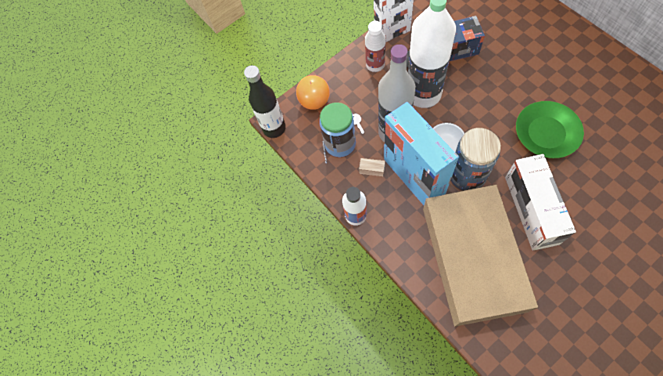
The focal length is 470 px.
<question>The point at 331,153 is how far from the camera? Answer in cm. Use a full sentence.</question>
<answer>From the lens, the point at 331,153 is about 112.6 cm away.</answer>
<question>Quick check: how far is the bottle located at 264,104 from the plate located at 550,129? Answer in cm. Use a full sentence.</question>
<answer>The vector from the bottle located at 264,104 to the plate located at 550,129 has a length of 66.5 cm.</answer>
<question>Check: the bottle located at 264,104 nearer than 300 cm to camera? (Y/N)</question>
<answer>Y.</answer>
<question>I want to know how far the point at 262,103 is from the camera. Answer in cm. Use a full sentence.</question>
<answer>The image puts the point at 262,103 at a depth of 103.7 cm.</answer>
<question>So how far away from us is the plate located at 550,129 in this picture? Answer in cm. Use a full sentence.</question>
<answer>The depth at the plate located at 550,129 is 111.0 cm.</answer>
<question>Does the point at 434,335 lie farther from the camera than the point at 90,142? (Y/N)</question>
<answer>N.</answer>
